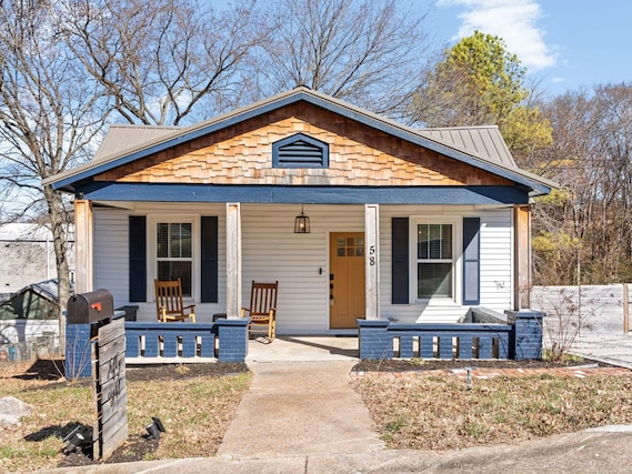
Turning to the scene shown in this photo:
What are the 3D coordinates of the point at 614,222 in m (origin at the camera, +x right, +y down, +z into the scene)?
(14.38, -0.70, 25.72)

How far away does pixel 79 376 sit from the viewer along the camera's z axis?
7.53 m

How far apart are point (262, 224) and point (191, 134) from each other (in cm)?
291

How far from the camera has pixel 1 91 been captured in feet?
48.9

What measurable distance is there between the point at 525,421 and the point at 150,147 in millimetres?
5980

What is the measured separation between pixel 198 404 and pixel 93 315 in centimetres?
212

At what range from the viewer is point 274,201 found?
8.08m

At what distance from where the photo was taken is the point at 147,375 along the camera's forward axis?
24.0 ft

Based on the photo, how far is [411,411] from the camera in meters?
5.43

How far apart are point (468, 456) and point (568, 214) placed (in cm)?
2413

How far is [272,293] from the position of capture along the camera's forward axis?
32.9 feet

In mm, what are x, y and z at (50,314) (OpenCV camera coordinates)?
(-10336, 3026, 20448)

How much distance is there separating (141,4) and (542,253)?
17.5 m

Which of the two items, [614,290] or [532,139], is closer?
[614,290]

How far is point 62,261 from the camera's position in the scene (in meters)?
16.7

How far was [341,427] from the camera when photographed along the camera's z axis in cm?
504

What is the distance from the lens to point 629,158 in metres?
26.3

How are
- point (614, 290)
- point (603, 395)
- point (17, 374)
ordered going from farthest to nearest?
point (614, 290) → point (17, 374) → point (603, 395)

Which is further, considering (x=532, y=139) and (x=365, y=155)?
(x=532, y=139)

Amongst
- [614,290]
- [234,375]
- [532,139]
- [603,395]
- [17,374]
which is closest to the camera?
[603,395]

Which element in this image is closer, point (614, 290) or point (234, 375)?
point (234, 375)

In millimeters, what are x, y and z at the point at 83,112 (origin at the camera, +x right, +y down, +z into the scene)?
(-7346, -3936, 16635)

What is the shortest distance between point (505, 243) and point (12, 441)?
852cm
